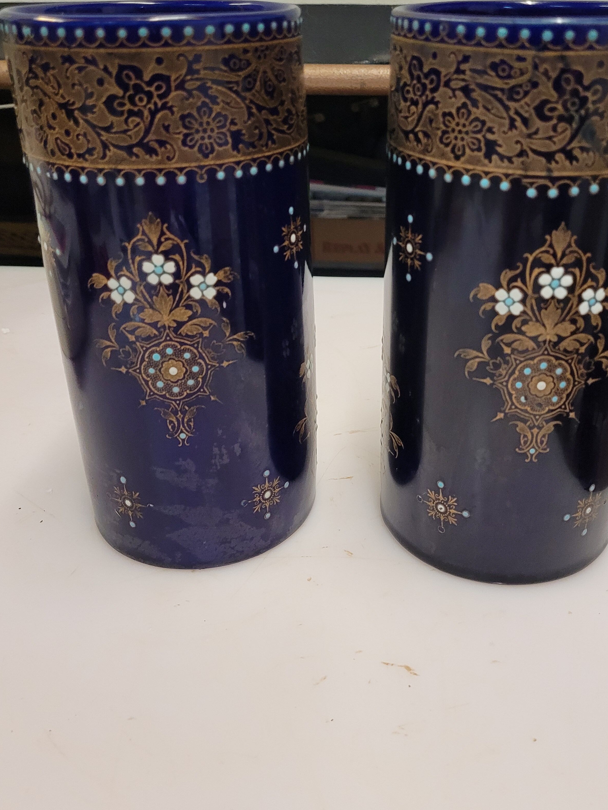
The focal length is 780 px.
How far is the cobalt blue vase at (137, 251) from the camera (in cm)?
45.4
